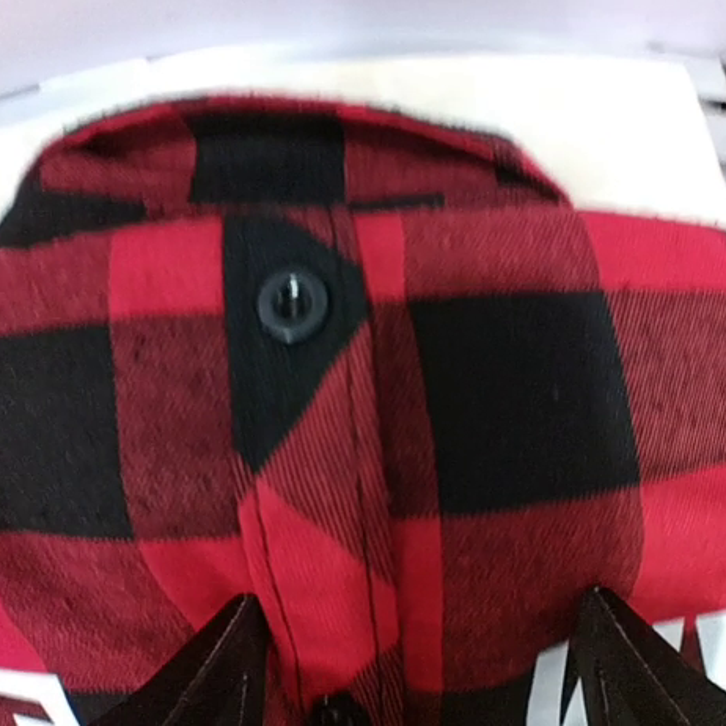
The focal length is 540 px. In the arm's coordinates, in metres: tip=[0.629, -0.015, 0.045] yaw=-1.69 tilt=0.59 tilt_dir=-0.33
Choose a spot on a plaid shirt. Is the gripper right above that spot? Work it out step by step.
Plaid shirt: pixel (544, 399)
Spot straight below the gripper: (422, 622)
Gap right in the picture ≈ 0.021 m
Gap up in the picture ≈ 0.042 m
Picture right, in the arm's axes = (cos(yaw), sin(yaw)) = (cos(-1.69), sin(-1.69)) = (-0.119, -0.993)
Picture up, in the arm's axes = (-sin(yaw), cos(yaw)) = (0.993, -0.119)
Move = gap right × picture right + gap up × picture up = 0.021 × (-0.119, -0.993) + 0.042 × (0.993, -0.119) = (0.039, -0.026) m
New position = tip + move = (0.629, -0.015) + (0.039, -0.026) = (0.668, -0.041) m
Distance to move = √(0.039² + (-0.026)²) = 0.047 m
Lined up (within 0.02 m)? 0.047 ≥ 0.02, so no
